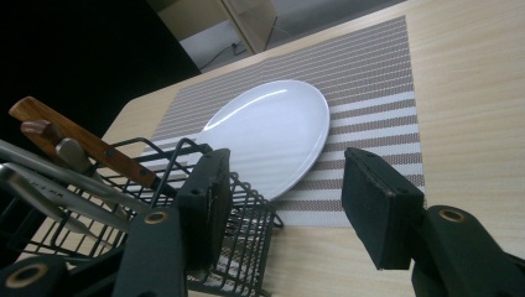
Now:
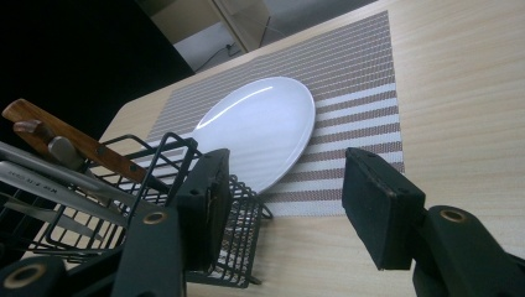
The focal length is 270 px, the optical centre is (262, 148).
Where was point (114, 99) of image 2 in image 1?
[118, 95]
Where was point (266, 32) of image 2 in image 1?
[273, 32]
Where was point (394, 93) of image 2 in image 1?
[413, 102]
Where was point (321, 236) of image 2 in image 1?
[335, 249]
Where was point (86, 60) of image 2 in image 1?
[91, 54]
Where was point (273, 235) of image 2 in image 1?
[283, 245]
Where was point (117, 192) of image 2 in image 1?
[125, 198]
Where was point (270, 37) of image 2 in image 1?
[277, 38]
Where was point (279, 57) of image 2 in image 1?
[290, 59]
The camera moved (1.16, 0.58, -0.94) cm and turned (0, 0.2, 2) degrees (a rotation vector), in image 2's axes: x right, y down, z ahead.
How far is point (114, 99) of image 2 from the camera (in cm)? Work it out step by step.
Match in image 1: (118, 95)
Lens distortion: small
Without the rotation = (118, 95) rotated by (0, -0.2, -2) degrees = (115, 100)
Parallax in x = 115 - 114 = 1 px, too small to triangulate
Depth by eye: about 144.9 cm
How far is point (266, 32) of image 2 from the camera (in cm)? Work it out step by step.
Match in image 1: (273, 32)
Lens distortion: small
Without the rotation = (273, 32) rotated by (0, -0.2, -2) degrees = (268, 32)
Parallax in x = 268 - 266 = 2 px, too small to triangulate
Depth by eye: about 202.2 cm
